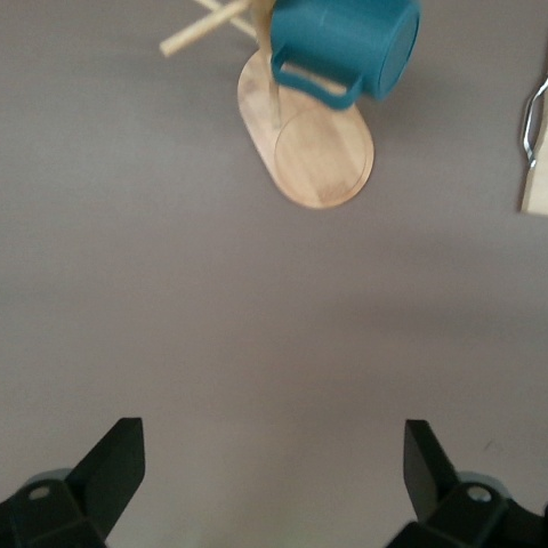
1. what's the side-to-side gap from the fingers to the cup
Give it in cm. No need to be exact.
right by 5 centimetres
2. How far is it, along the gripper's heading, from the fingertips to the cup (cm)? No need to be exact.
about 18 centimetres
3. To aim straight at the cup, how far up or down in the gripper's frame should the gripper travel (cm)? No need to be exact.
up by 22 centimetres
